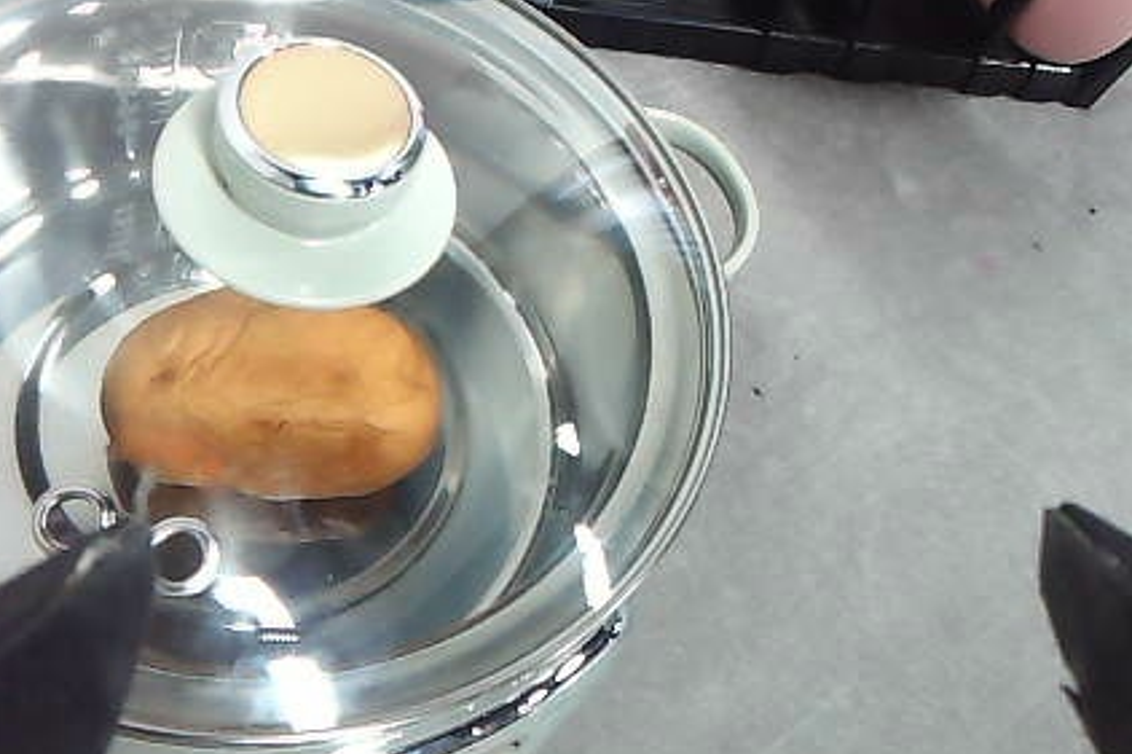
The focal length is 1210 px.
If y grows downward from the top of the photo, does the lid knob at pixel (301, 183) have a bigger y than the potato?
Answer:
no
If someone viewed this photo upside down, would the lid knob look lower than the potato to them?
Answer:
yes
